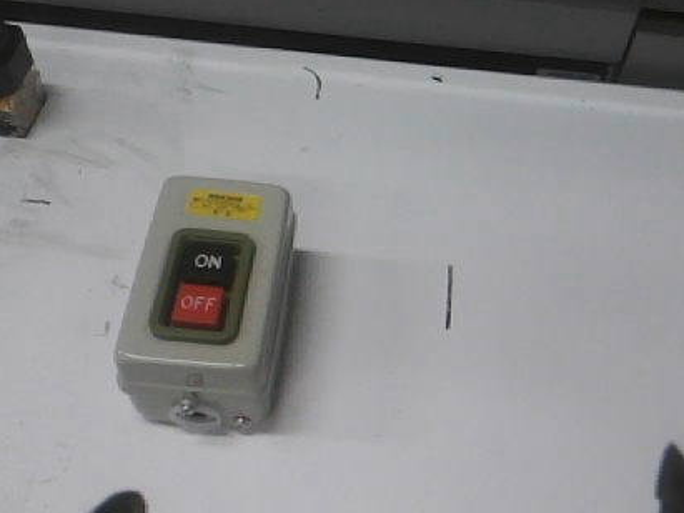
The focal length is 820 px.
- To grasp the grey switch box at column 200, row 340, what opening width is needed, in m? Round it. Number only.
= 0.06
